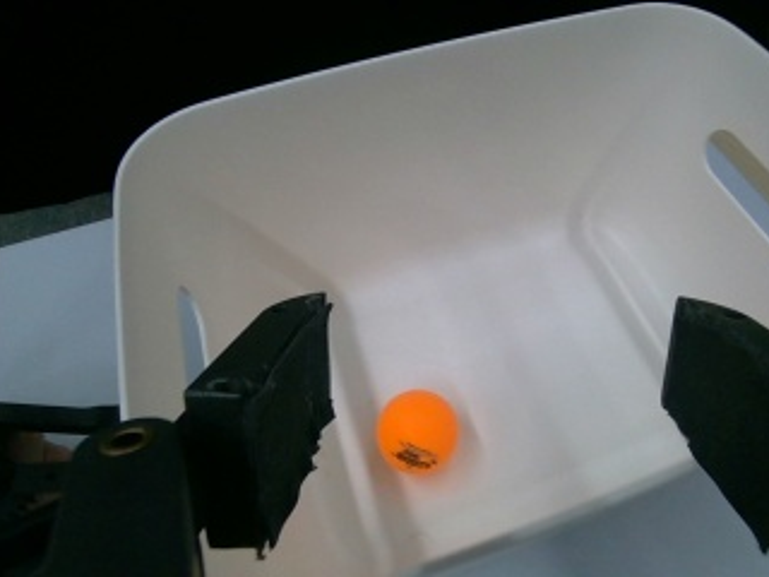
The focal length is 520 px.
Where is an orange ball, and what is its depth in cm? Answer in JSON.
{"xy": [416, 426], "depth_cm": 24.3}
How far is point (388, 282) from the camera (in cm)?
32.2
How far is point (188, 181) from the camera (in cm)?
21.2
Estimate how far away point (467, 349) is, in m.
0.30
